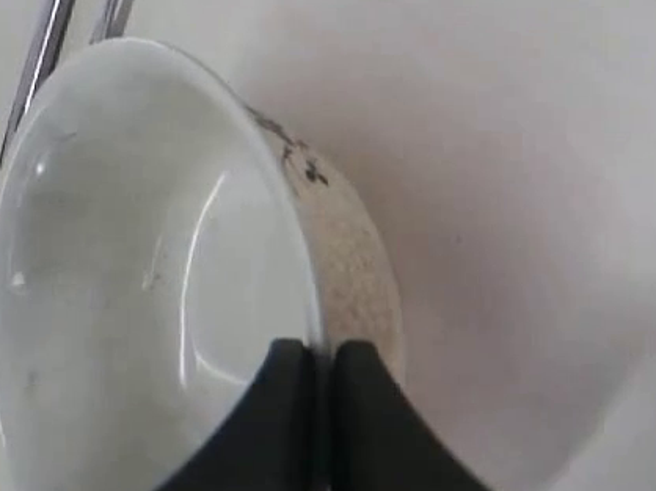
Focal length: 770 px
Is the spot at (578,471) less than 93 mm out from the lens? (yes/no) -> No
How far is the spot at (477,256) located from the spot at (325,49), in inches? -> 2.6 in
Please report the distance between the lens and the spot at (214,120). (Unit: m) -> 0.181 m
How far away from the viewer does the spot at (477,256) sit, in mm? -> 170 mm
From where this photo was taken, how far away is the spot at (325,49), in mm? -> 195 mm
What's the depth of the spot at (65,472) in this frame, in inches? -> 7.6 in
